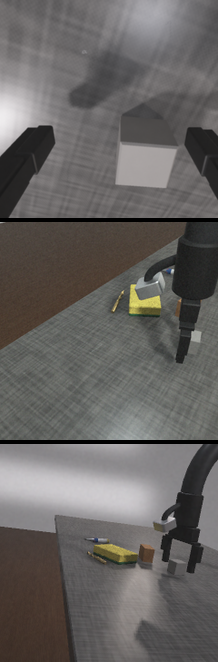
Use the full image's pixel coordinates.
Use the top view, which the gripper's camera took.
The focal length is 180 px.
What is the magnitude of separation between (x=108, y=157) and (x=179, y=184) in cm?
6.9

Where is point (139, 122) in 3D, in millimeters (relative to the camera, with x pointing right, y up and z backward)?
(21, -9, -122)

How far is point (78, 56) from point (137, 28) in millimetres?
40

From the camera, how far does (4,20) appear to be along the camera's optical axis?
10.9 centimetres

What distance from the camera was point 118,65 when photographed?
0.115 m

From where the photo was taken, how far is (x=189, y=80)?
0.382 ft

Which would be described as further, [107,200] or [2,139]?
[107,200]

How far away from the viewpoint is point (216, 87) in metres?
0.117

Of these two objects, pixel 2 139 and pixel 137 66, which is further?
pixel 2 139

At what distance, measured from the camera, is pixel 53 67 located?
119 mm

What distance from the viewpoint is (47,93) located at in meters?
0.127

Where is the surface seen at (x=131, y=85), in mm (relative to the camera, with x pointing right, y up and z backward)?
(15, 16, -121)

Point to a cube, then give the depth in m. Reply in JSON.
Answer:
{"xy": [145, 152], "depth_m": 0.103}

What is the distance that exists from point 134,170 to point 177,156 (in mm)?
54

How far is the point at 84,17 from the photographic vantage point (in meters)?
0.105

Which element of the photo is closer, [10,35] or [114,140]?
[10,35]

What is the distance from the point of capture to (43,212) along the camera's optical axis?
7.16 inches

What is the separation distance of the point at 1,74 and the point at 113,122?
3.18 inches
